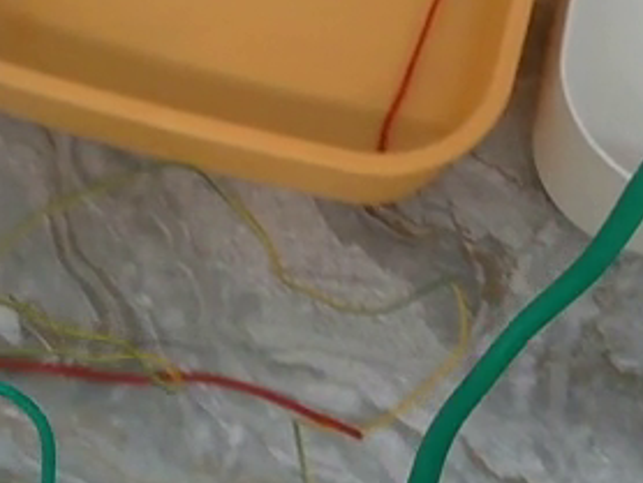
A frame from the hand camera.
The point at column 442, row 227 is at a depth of 38.3 cm.
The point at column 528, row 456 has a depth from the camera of 35.1 cm.
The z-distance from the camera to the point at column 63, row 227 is 37.6 cm.
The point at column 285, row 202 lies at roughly 38.4 cm from the camera.
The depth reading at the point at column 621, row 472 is 35.1 cm.
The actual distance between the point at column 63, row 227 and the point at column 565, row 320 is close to 21.0 cm.
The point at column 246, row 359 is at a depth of 36.0 cm.
